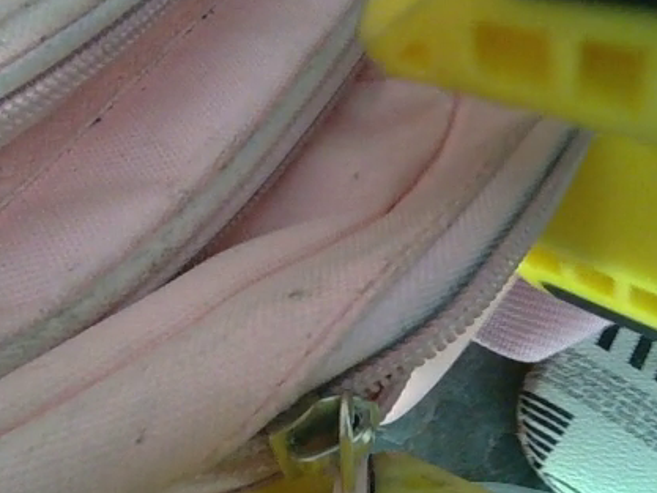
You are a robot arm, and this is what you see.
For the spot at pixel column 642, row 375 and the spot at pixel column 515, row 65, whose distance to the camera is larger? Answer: The spot at pixel column 642, row 375.
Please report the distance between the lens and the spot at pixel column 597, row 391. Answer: 16.8 centimeters.
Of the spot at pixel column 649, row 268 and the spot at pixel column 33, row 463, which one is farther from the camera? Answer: The spot at pixel column 649, row 268.
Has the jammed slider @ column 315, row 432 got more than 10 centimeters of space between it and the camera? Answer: No.
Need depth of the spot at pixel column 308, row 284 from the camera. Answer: 8.4 centimeters.
